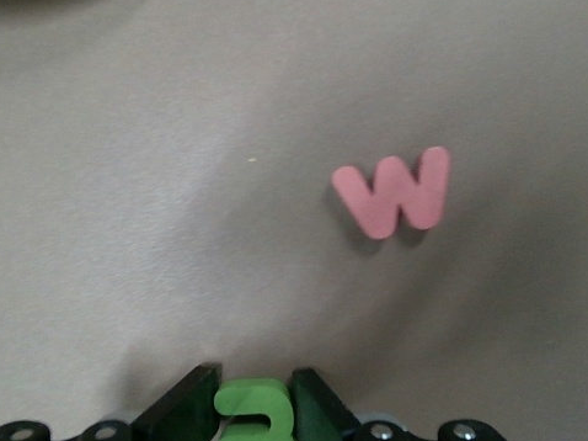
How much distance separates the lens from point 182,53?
0.493ft

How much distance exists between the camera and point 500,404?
0.153m

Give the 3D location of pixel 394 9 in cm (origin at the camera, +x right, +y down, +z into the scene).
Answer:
(3.2, -6.7, 14.9)

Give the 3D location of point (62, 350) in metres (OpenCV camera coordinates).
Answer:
(-0.075, 0.042, 0.153)

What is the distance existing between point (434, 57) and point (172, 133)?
3.41 inches

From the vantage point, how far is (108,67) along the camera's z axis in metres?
0.150

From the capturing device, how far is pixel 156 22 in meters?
0.150

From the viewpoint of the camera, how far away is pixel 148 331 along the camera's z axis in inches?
6.01

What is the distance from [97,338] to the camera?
6.01 inches

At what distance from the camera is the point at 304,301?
5.99 inches

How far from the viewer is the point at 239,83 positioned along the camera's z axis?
15.0 centimetres

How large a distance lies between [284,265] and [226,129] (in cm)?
4.7

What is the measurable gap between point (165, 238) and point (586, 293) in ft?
0.441

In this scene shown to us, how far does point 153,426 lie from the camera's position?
4.38 inches

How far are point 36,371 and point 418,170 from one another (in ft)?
0.452

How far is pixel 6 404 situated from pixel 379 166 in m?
0.142

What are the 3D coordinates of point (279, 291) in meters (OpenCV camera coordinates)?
(-0.005, 0.022, 0.152)

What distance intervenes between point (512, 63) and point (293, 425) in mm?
132
